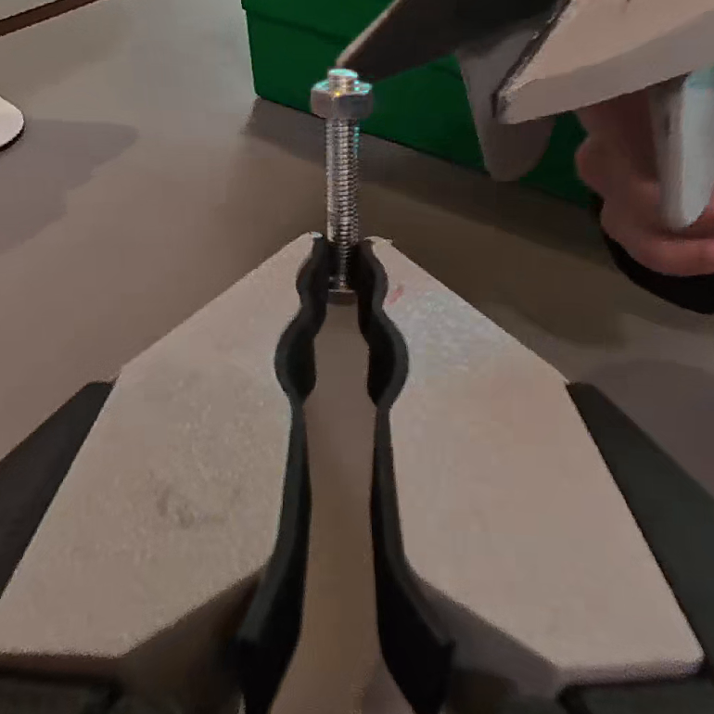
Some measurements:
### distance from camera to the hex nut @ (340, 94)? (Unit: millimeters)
Its depth is about 124 millimeters.

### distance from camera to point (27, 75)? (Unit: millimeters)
Its depth is about 419 millimeters.

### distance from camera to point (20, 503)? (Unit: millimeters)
Its depth is about 79 millimeters.

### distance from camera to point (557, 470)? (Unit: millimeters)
Its depth is about 84 millimeters.

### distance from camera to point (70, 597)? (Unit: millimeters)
Its depth is about 70 millimeters.

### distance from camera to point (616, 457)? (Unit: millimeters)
Its depth is about 86 millimeters.

